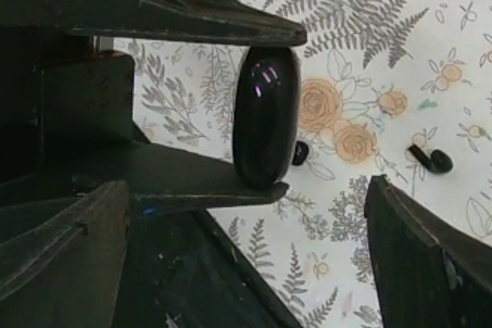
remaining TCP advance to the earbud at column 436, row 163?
0.145m

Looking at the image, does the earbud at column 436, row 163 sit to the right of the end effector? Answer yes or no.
Yes

